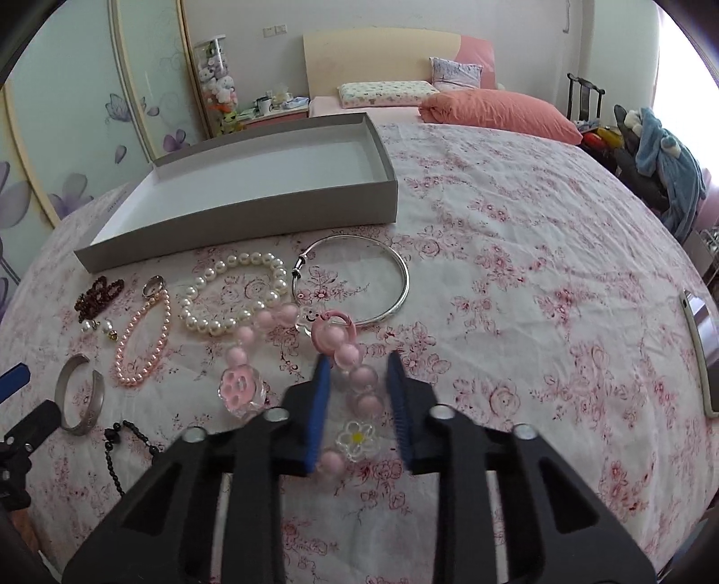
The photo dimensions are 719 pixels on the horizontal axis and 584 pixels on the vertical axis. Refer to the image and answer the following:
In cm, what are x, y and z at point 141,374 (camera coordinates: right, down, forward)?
(-13.3, 5.1, 12.5)

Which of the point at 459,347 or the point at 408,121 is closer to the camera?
the point at 459,347

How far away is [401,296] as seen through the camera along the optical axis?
0.498 feet

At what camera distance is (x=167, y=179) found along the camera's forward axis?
1.005 feet

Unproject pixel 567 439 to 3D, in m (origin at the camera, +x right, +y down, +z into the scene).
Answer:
(0.102, 0.072, 0.092)

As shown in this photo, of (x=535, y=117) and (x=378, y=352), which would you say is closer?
(x=378, y=352)

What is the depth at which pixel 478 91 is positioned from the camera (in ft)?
3.067

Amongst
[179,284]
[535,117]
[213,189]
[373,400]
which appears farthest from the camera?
[535,117]

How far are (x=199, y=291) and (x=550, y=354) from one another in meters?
0.220

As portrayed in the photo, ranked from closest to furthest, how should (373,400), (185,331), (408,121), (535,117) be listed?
(373,400), (185,331), (535,117), (408,121)

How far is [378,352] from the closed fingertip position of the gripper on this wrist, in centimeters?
1.1

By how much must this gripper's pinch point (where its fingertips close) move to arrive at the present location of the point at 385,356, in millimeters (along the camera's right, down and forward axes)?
(12, -5, 3)

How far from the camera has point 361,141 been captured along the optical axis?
11.90 inches

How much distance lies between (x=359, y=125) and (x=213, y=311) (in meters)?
0.286

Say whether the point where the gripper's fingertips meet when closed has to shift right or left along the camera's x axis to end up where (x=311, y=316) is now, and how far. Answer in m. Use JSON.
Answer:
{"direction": "left", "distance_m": 0.027}

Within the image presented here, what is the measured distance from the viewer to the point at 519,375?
118mm

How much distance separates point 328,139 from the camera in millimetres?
309

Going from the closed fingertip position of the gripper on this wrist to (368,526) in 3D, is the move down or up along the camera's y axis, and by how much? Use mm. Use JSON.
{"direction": "down", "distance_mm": 58}

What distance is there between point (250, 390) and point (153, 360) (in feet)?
0.253

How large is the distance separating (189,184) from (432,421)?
0.356 m

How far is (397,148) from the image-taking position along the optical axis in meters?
0.293

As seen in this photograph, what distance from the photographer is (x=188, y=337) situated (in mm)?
144

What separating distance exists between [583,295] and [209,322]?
241 mm

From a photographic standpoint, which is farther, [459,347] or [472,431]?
[459,347]

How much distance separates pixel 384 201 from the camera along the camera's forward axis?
0.180 metres

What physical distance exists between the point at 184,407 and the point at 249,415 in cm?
4.2

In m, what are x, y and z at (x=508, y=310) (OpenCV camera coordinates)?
(0.086, 0.011, 0.143)
